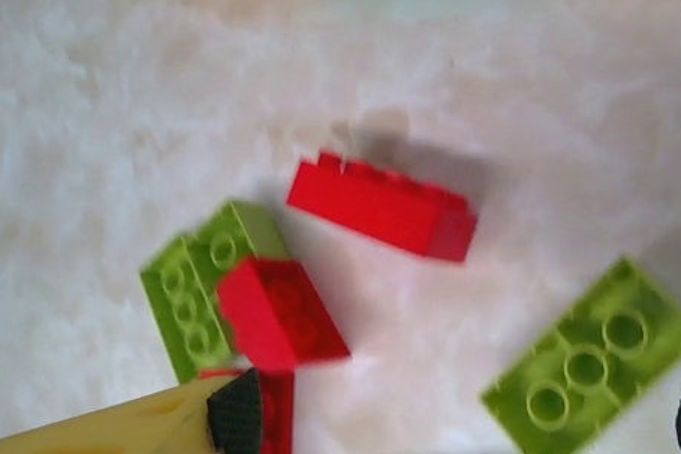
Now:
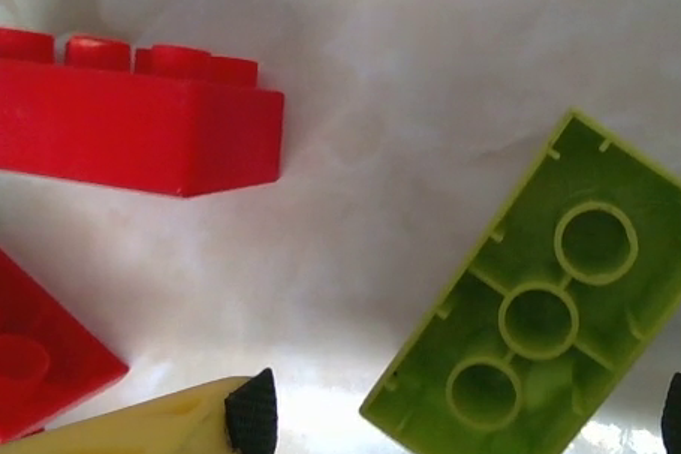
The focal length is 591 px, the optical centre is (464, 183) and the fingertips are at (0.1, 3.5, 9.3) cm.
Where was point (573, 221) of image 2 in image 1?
[615, 318]
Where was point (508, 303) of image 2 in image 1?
[569, 354]
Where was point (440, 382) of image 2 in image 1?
[524, 394]
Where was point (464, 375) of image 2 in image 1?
[539, 393]
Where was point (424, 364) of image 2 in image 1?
[517, 382]
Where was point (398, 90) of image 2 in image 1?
[541, 229]
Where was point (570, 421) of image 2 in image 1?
[591, 433]
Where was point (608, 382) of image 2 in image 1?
[616, 415]
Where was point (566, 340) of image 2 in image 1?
[599, 385]
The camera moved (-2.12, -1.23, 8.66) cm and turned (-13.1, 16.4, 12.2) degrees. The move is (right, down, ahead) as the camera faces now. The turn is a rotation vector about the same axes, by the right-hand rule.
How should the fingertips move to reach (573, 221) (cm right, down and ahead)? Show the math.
In image 1: (615, 318)
Lens distortion: small
Without the rotation = (615, 318) rotated by (13.1, -16.4, -12.2) degrees = (451, 163)
Disparity in x = 451 - 573 = -122 px
Pixels from centre = 451 - 464 = -13 px
Depth = (focal length * move right - pixels from centre * move ahead) / disparity = (591 * (-2.12) - (-13) * 8.66) / (-122) = (-1252.92 - (-112.58)) / (-122) = -1140.34 / (-122) = 9.3 cm
Right of the camera = (x - centre x) * depth / focal length = (573 - 464) * 9.3 / 591 = 1.7 cm
Down from the camera = (y - centre y) * depth / focal length = (221 - 183) * 9.3 / 591 = 0.6 cm
Offset = (right, down, depth) - fingertips = (1.7, 0.6, 9.3) - (0.1, 3.5, 9.3) = (1.6, -2.9, 0.0) cm
Between the fingers? no
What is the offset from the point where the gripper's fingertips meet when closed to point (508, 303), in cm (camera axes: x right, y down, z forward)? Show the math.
In image 1: (569, 354)
Lens distortion: small
Without the rotation = (569, 354) rotated by (13.1, -16.4, -12.2) degrees = (416, 206)
Disparity in y = 206 - 303 = -97 px
Pixels from centre = 206 - 183 = 23 px
Depth = (focal length * move down - pixels from centre * move ahead) / disparity = (591 * (-1.23) - 23 * 8.66) / (-97) = (-726.93 - 199.18) / (-97) = -926.11 / (-97) = 9.5 cm
Right of the camera = (x - centre x) * depth / focal length = (508 - 464) * 9.5 / 591 = 0.7 cm
Down from the camera = (y - centre y) * depth / focal length = (303 - 183) * 9.5 / 591 = 1.9 cm
Offset = (right, down, depth) - fingertips = (0.7, 1.9, 9.5) - (0.1, 3.5, 9.3) = (0.6, -1.6, 0.2) cm
Between the fingers? maybe
